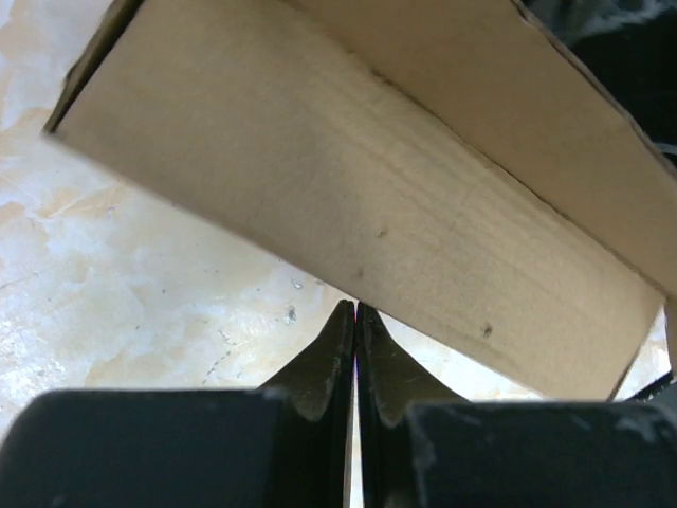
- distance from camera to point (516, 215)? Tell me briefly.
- Point (516, 215) appears at a camera distance of 13.4 cm.
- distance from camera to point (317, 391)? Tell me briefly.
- Point (317, 391) appears at a camera distance of 7.8 cm.
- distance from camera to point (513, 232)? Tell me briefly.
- Point (513, 232) appears at a camera distance of 13.5 cm.
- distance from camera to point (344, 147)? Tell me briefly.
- Point (344, 147) appears at a camera distance of 11.3 cm.
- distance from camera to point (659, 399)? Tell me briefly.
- Point (659, 399) appears at a camera distance of 31.1 cm.
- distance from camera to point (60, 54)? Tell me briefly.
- Point (60, 54) appears at a camera distance of 16.4 cm.
